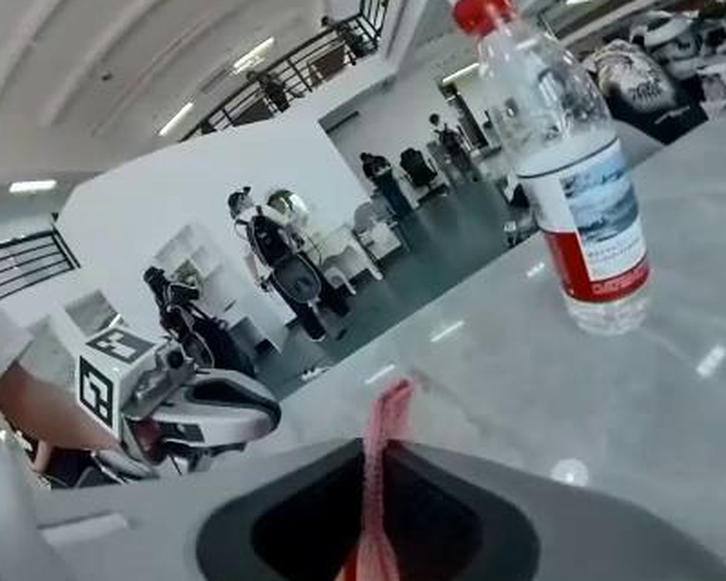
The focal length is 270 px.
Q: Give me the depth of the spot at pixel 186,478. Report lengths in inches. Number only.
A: 2.3
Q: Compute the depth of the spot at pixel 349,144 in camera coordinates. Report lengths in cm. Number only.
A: 428.3
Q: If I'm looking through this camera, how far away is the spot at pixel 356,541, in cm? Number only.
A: 7.9
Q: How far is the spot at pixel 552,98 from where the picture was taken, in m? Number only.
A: 0.100
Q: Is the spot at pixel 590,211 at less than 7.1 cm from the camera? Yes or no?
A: No.
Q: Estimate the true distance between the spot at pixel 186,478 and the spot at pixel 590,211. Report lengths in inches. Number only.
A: 7.8
